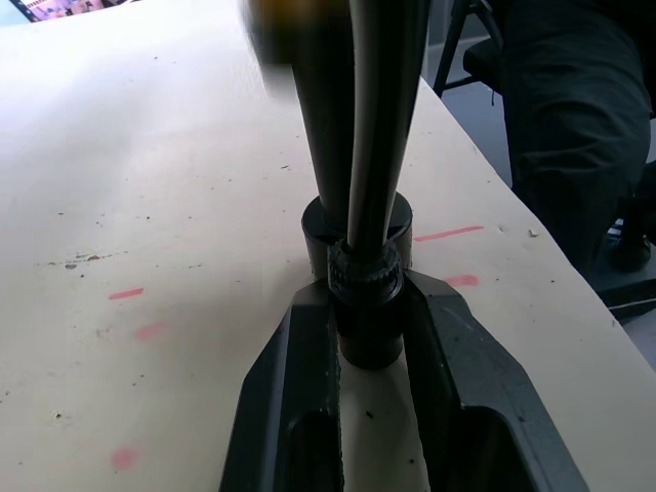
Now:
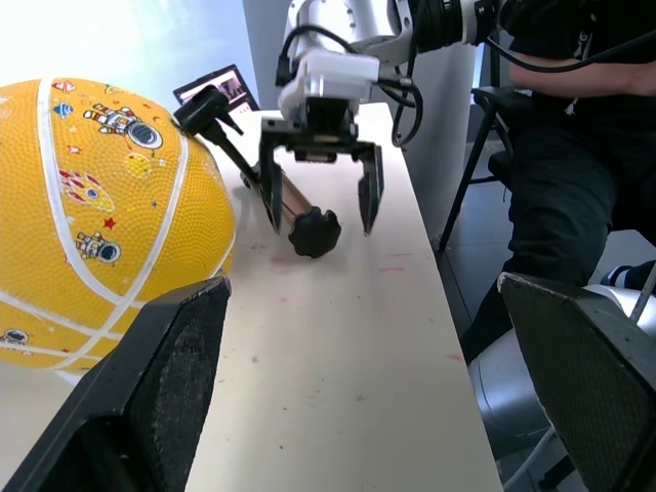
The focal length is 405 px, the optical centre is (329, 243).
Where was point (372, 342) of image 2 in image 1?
out of view
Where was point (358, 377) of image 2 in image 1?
out of view
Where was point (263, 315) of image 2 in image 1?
out of view
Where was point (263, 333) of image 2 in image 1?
out of view
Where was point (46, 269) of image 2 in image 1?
out of view
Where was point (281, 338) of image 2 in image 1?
out of view
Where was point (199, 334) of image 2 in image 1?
on the gripper
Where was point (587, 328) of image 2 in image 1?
on the gripper
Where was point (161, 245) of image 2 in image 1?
out of view
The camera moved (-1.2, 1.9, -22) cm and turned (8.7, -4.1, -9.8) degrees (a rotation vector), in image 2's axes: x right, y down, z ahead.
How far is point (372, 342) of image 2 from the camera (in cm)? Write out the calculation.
Match in image 1: out of view, so can't triangulate
Estimated depth ≈ 25.6 cm
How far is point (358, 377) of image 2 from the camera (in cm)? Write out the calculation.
Match in image 1: out of view, so can't triangulate
Estimated depth ≈ 23.4 cm
